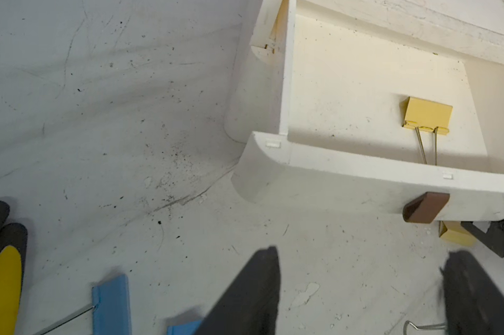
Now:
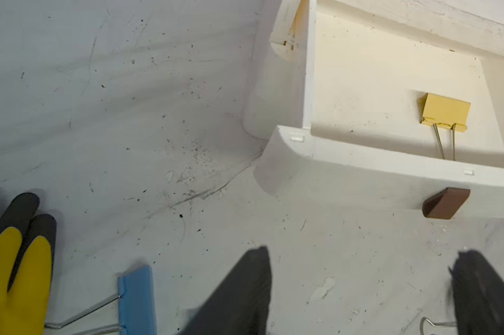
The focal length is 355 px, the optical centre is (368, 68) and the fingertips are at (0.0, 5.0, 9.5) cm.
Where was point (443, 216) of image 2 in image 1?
[423, 220]
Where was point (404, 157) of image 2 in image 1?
[382, 162]
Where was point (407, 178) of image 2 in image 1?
[386, 183]
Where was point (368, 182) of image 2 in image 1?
[346, 188]
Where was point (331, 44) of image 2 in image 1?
[313, 47]
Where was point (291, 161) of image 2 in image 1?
[267, 167]
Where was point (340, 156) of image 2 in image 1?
[316, 162]
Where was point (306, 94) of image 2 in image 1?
[284, 99]
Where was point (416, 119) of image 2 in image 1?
[398, 123]
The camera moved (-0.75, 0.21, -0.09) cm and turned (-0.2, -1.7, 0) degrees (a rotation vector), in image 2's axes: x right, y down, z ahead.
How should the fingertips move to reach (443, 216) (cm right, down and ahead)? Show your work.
Match in image 1: (423, 220)
Lens distortion: small
Without the rotation = (423, 220) rotated by (0.2, 1.7, 0) degrees = (434, 219)
Parallax in x = 434 - 443 = -9 px, too small to triangulate
Depth ≈ 27.0 cm
Right of the camera ≈ 5.7 cm
Down from the camera ≈ 10.6 cm
From the fingertips = (right, down, depth) - fingertips = (5.7, 10.6, 27.0) - (0.0, 5.0, 9.5) = (5.7, 5.6, 17.5) cm
Between the fingers? no
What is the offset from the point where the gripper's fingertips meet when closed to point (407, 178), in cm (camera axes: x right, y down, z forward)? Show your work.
Match in image 1: (386, 183)
Lens distortion: small, but non-square pixels can throw off triangulation
Depth ≈ 23.2 cm
Right of the camera ≈ 2.6 cm
Down from the camera ≈ 6.7 cm
From the fingertips = (right, down, depth) - fingertips = (2.6, 6.7, 23.2) - (0.0, 5.0, 9.5) = (2.6, 1.7, 13.7) cm
Between the fingers? no
